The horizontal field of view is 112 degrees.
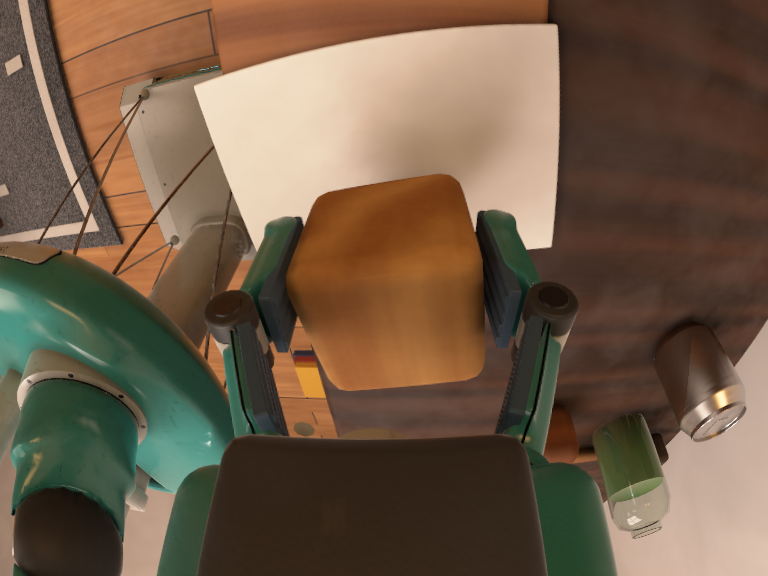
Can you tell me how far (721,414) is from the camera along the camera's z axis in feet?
0.719

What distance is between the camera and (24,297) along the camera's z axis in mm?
263

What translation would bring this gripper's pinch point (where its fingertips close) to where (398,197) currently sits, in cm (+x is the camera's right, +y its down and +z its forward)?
(0.3, -2.1, -0.3)

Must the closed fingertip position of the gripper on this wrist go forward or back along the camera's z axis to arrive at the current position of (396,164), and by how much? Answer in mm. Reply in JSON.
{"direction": "forward", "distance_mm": 58}

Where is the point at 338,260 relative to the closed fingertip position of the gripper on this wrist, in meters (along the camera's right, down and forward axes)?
(-0.015, 0.003, -0.024)

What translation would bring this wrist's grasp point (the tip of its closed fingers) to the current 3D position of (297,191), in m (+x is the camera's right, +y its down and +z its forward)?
(-0.049, -0.042, 0.070)

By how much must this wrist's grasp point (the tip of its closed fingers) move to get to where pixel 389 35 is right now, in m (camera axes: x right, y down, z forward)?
(0.000, -0.103, 0.016)

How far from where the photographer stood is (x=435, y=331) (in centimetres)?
12.0

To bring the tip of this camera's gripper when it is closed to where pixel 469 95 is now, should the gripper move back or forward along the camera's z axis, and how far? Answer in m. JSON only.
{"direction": "forward", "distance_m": 0.032}

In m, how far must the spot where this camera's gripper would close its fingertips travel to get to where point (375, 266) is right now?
0.028

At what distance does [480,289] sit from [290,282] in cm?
5.6

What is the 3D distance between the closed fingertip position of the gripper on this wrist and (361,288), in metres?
0.029

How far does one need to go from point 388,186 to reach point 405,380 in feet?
0.232

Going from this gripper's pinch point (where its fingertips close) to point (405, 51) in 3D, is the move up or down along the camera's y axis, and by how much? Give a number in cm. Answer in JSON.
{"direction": "up", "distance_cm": 9.6}

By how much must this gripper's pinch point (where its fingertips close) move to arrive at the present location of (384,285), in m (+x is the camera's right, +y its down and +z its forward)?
(-0.002, 0.010, -0.027)

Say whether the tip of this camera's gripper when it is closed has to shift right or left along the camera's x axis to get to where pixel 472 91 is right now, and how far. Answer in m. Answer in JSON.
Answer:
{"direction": "right", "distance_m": 0.040}

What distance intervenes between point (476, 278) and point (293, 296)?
53 millimetres

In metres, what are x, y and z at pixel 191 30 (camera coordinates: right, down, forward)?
(-0.519, -0.694, 0.814)

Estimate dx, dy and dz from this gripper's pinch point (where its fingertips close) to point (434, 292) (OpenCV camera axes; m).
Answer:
(0.012, 0.012, -0.026)

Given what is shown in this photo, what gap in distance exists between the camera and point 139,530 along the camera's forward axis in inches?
85.23
